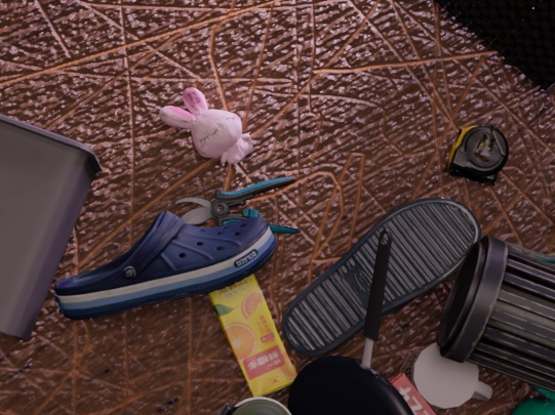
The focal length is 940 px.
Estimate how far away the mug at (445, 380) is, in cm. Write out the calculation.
Edge pixels: (414, 357), (490, 397)
Actual span ≈ 10.0 cm
Apparent span = √((490 - 414)² + (397 - 357)²) = 86 px
Distance = focal length × actual span / apparent span = 940 × 10.0 / 86 = 109.3 cm
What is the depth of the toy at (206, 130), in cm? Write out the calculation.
Edge pixels: (183, 91), (251, 152)
Actual span ≈ 10.9 cm
Apparent span = √((251 - 183)² + (152 - 91)²) = 91 px
Distance = focal length × actual span / apparent span = 940 × 10.9 / 91 = 112.6 cm
